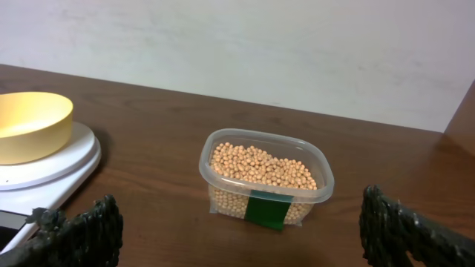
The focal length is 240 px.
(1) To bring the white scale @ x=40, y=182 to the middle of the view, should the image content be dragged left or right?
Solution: right
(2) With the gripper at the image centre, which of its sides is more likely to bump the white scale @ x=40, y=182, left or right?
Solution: left
